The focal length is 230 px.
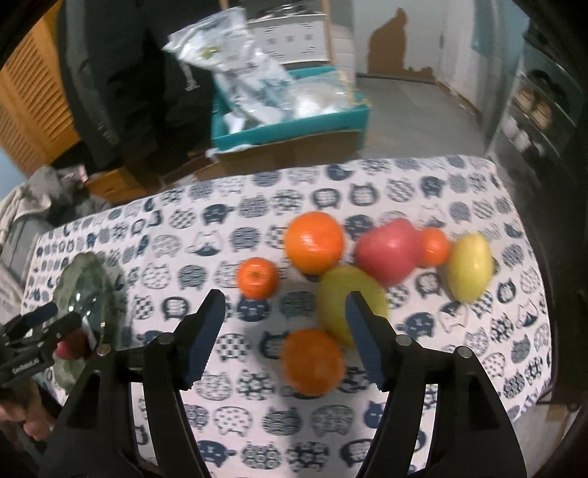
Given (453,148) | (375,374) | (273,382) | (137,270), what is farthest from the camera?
(453,148)

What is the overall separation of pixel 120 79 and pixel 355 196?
1.896ft

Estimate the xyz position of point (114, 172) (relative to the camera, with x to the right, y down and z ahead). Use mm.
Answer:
(-690, -266, 702)

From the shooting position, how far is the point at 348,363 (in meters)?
0.20

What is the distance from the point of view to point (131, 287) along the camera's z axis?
0.26 metres

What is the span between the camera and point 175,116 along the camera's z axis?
0.53 metres

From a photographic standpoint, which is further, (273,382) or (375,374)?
(273,382)

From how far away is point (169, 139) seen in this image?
0.60 m

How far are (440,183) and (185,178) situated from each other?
0.69 metres

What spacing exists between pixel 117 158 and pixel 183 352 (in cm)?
76.8

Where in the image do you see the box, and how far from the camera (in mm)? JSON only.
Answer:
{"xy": [294, 127], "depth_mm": 429}

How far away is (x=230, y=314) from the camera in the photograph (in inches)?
9.71

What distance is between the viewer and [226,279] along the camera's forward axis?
0.27m

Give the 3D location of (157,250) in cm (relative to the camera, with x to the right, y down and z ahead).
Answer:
(-17.7, 1.7, 27.9)

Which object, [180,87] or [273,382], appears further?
[180,87]

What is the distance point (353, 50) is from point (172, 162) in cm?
93.2

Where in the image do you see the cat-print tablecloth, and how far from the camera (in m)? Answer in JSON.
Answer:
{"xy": [257, 205], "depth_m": 0.301}

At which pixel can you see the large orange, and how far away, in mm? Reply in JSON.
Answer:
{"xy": [314, 241], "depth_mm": 222}

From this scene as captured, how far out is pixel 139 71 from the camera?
35.2 centimetres

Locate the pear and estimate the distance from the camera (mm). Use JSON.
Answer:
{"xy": [332, 294], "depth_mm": 191}

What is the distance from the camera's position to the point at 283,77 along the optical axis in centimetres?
50.1
